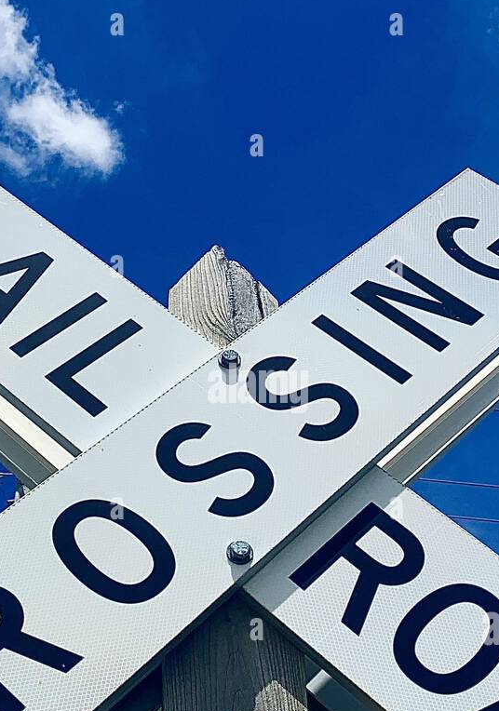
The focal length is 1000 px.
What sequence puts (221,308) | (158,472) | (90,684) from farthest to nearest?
(221,308) > (158,472) > (90,684)

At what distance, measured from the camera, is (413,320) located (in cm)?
240

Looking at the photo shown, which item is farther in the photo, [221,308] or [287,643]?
[221,308]

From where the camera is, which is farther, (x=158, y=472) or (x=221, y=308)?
(x=221, y=308)

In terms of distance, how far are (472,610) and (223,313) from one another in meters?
0.98

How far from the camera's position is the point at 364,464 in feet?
6.81

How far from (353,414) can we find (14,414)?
76 cm

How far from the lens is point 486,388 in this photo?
2.43 m

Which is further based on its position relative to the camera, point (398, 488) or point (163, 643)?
point (398, 488)

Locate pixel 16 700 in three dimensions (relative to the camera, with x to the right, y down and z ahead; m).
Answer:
(-0.40, 0.59, 1.68)

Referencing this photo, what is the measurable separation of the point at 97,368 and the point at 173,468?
0.35 metres

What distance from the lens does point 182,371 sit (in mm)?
2265

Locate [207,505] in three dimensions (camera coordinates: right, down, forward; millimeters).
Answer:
(-85, 303, 1995)

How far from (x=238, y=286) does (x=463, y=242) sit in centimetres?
59

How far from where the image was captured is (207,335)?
2426 millimetres

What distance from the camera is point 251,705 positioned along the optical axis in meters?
1.73

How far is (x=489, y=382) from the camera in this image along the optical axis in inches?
95.5

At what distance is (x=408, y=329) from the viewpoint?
7.79ft

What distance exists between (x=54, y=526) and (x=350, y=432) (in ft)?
2.14

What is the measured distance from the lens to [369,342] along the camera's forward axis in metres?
2.34

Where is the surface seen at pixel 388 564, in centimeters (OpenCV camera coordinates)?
(28, 42, 196)

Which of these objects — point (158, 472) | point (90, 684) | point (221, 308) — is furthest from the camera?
point (221, 308)

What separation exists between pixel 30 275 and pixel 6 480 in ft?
21.4
